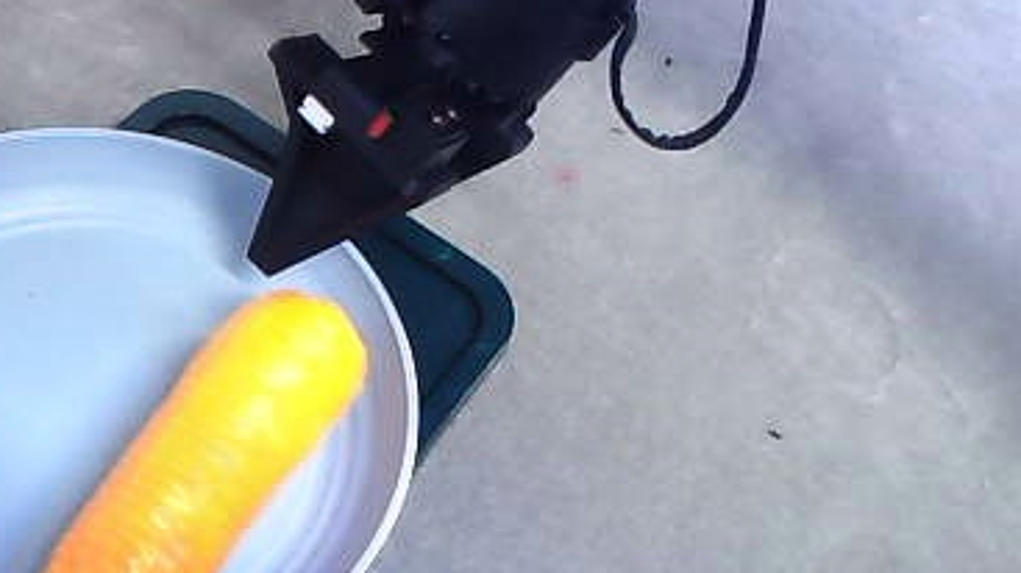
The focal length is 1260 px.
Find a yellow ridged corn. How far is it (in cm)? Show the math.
Position in the image: (268, 385)
Edges: (134, 442), (243, 528)
Apparent size = sqrt((243 - 134)^2 + (528 - 442)^2) = 139 px
Physical size: about 4.2 cm
Depth = focal length * physical size / apparent size = 1260 * 4.2 / 139 = 38.1 cm
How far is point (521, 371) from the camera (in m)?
0.47
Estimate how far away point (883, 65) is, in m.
0.61
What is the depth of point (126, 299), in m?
0.44
